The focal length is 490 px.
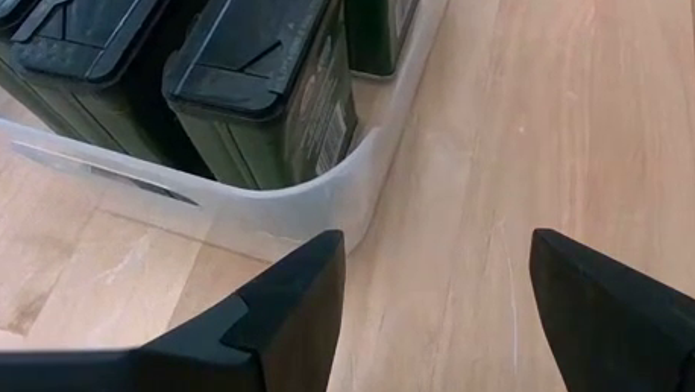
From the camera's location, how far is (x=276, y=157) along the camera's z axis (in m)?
0.127

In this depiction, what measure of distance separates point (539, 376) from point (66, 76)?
16.3 centimetres

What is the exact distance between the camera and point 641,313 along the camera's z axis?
0.207 ft

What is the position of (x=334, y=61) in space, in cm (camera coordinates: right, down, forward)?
(-0.4, -4.0, 14.4)

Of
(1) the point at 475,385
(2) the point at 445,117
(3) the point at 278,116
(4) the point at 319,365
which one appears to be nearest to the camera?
(4) the point at 319,365

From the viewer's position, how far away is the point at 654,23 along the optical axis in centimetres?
22.1

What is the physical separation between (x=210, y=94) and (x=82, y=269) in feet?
0.371

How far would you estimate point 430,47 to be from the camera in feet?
0.738

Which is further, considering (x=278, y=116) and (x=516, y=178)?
(x=516, y=178)

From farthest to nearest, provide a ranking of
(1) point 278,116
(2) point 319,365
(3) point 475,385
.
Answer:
(3) point 475,385
(1) point 278,116
(2) point 319,365

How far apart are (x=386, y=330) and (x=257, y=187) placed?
0.223 ft

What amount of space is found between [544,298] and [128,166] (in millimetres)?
95

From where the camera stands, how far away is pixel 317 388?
0.089m

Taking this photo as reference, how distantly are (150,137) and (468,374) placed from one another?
0.123 meters

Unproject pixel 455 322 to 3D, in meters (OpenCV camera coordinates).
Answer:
(0.038, 0.044, 0.170)

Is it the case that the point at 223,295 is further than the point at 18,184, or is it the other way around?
the point at 18,184

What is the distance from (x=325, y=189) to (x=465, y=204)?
93 mm

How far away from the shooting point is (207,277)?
0.186 m

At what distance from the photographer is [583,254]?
8.6 cm

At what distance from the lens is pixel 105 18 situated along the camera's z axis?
12.7 cm

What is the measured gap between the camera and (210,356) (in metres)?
0.061

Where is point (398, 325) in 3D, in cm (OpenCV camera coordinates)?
(1.8, 4.5, 17.2)

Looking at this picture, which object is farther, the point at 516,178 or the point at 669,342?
the point at 516,178
